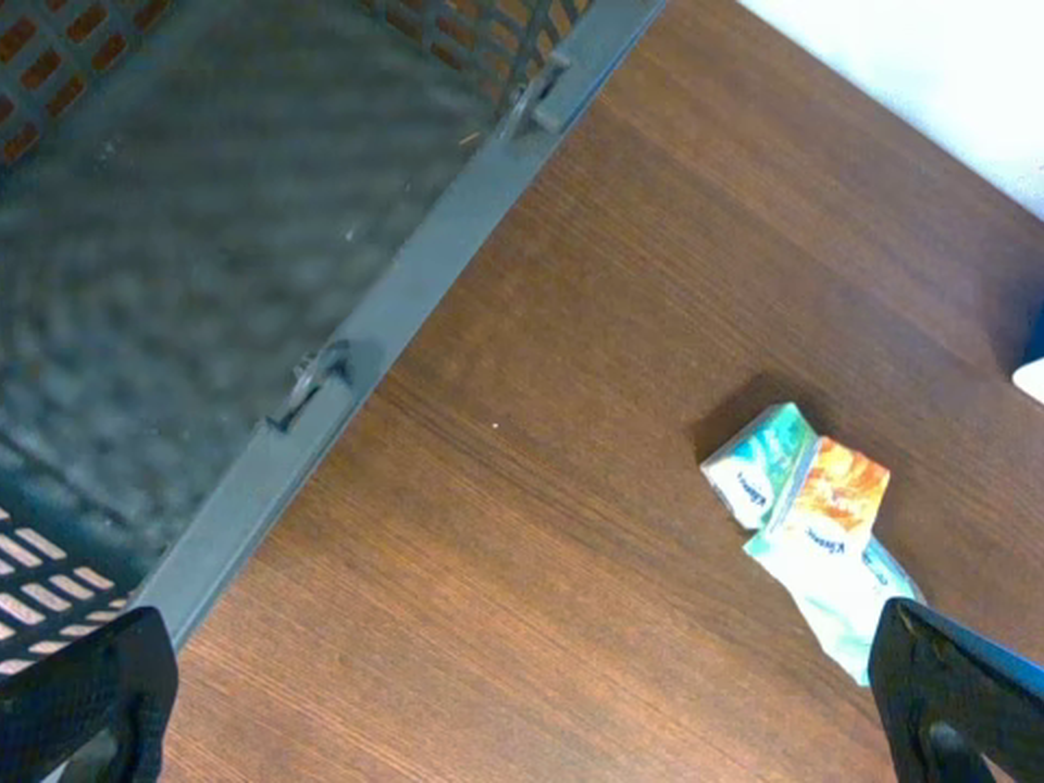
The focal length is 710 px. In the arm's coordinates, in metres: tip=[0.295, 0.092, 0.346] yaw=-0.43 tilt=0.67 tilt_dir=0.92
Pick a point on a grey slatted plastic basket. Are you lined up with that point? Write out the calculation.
Grey slatted plastic basket: pixel (170, 199)
Where the gripper would land, going straight down: (428, 554)
Offset right in the picture: about -0.163 m
Offset up in the picture: about 0.210 m
Picture right, in the arm's axes = (cos(yaw), sin(yaw)) = (cos(-0.43), sin(-0.43)) = (0.909, -0.417)
Picture up, in the arm's axes = (-sin(yaw), cos(yaw)) = (0.417, 0.909)
Move = offset right * picture right + offset up * picture up = -0.163 * (0.909, -0.417) + 0.210 * (0.417, 0.909) = (-0.061, 0.259) m
Target = tip + move = (0.295, 0.092) + (-0.061, 0.259) = (0.234, 0.351) m
Distance to move = sqrt((-0.061)^2 + 0.259^2) = 0.266 m
Lined up (within 0.02 m)? 0.266 >= 0.02, so no
